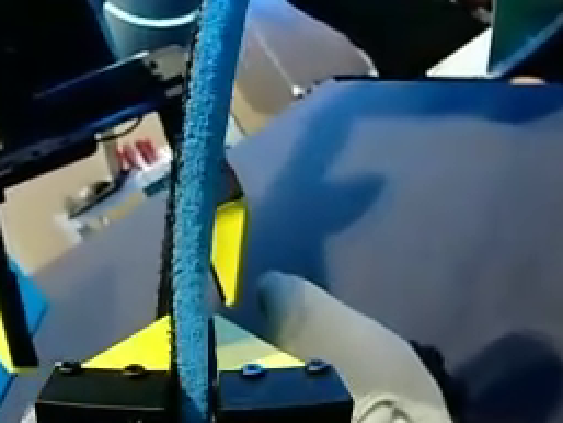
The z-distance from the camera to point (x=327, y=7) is 1357 millimeters.
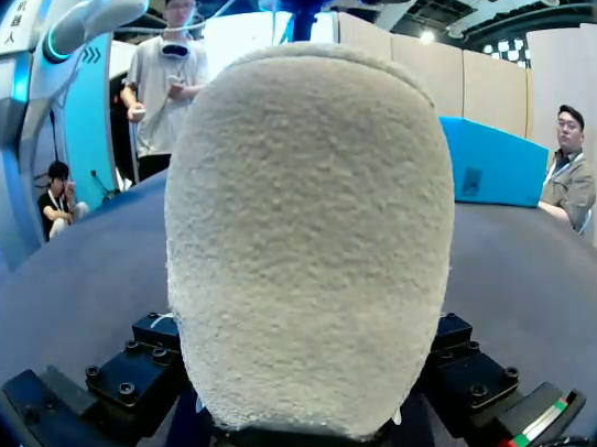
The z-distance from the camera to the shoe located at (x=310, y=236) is 44 millimeters.
